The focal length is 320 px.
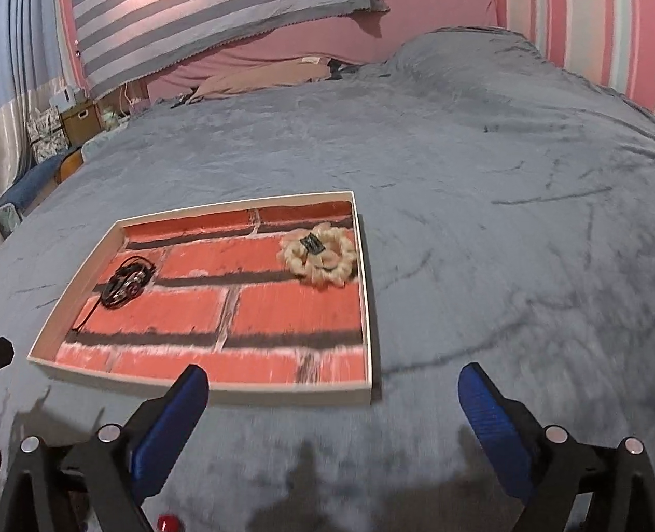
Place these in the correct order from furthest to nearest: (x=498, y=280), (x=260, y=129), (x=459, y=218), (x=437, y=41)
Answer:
(x=437, y=41) → (x=260, y=129) → (x=459, y=218) → (x=498, y=280)

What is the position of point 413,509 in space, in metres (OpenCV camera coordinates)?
(0.051, 0.143, 0.143)

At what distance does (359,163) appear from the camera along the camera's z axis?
0.505 meters

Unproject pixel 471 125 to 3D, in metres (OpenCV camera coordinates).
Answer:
(0.308, -0.305, 0.593)

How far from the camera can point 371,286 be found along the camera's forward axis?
0.970ft

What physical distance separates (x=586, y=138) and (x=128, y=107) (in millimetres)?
2164

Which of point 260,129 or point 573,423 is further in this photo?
point 260,129

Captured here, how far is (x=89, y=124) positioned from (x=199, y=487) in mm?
2340

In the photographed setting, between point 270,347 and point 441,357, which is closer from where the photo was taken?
point 441,357

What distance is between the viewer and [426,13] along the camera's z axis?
48.27 inches

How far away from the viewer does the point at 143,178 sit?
58.8 cm

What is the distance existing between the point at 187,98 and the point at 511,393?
1.695 meters

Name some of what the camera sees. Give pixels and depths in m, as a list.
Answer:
- grey plush bed (537,240): 0.301 m
- cream scrunchie (319,257): 0.303 m

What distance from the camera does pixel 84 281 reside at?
0.312 metres

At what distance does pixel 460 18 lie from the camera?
47.89 inches

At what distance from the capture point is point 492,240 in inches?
12.60

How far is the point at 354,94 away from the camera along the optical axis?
3.039 feet

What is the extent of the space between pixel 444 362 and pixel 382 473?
9.6cm
